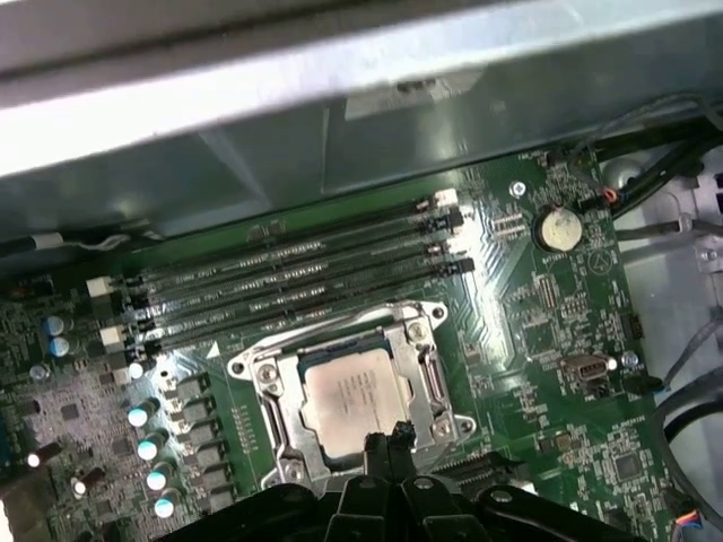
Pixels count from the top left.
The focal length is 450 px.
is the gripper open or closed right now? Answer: it looks closed
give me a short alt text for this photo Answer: a black gripper hovers over a green circuit board inside a metal case.
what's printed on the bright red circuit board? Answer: the circuit board is actually green, not red.
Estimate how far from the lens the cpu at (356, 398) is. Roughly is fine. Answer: 201 mm.
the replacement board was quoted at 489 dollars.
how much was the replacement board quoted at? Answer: it was quoted at 489 dollars.
